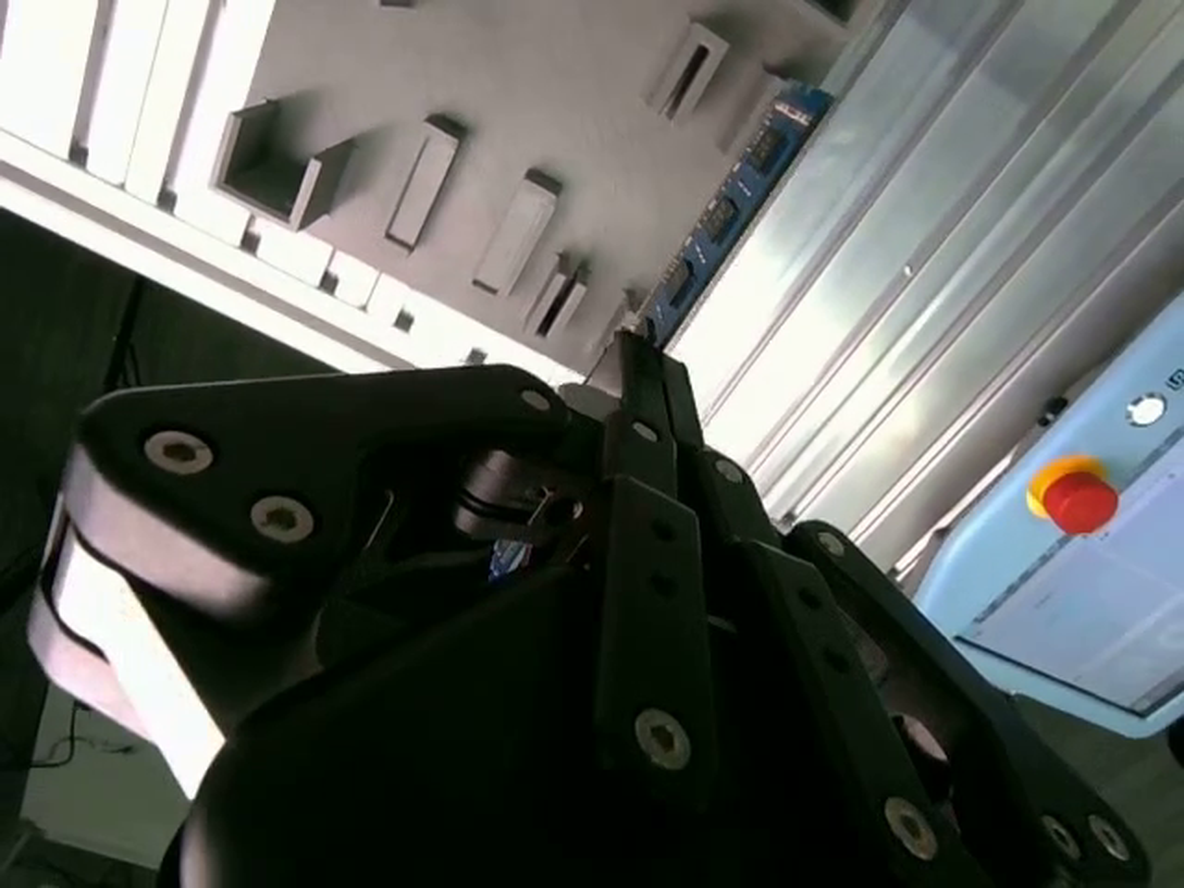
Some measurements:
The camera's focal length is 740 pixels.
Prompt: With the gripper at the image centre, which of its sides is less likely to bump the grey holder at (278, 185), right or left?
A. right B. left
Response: A. right

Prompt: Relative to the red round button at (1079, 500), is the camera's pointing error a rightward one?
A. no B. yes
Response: A. no

